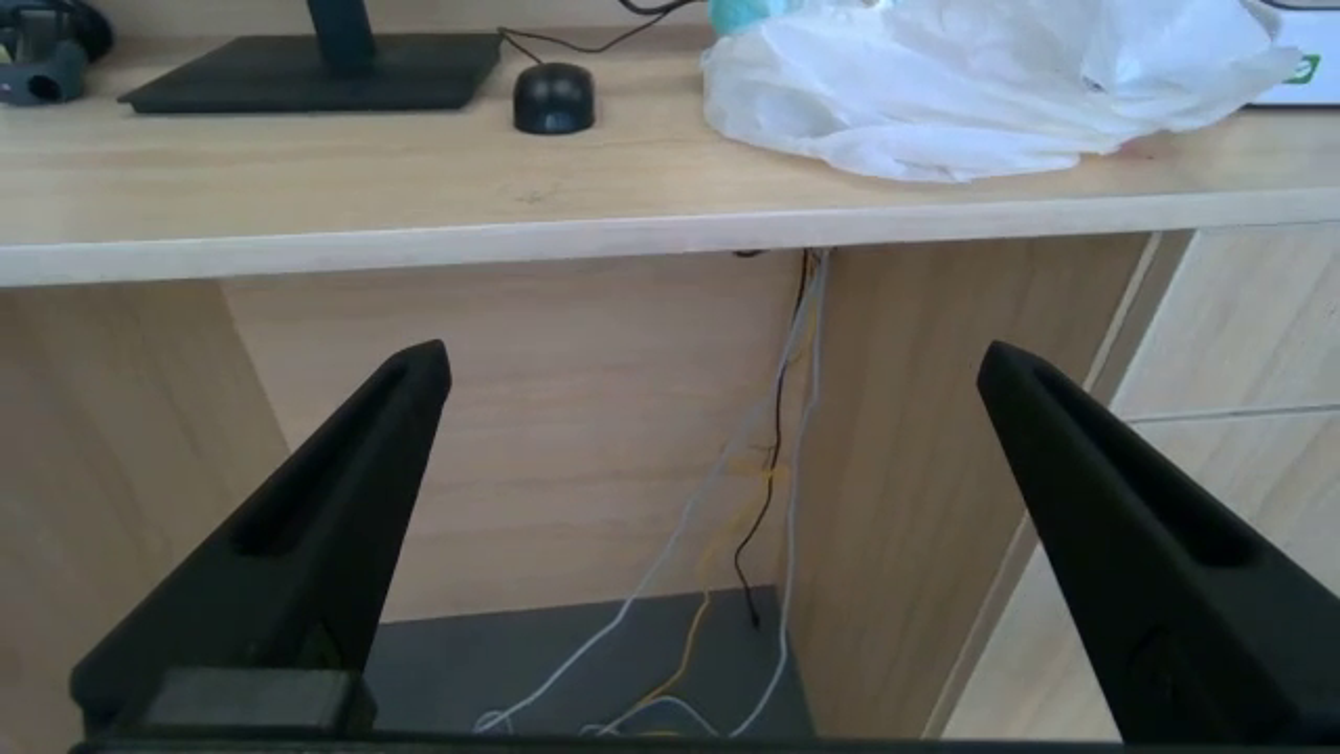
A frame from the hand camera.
- How wide is the mouse, for grasping purposes? Measure in millimeters. A rough figure will do.
- 49 millimetres
- So how far away from us is the bag at pixel (913, 91) in this picture? Measure in millimeters. A rough figure will do.
- 346 millimetres
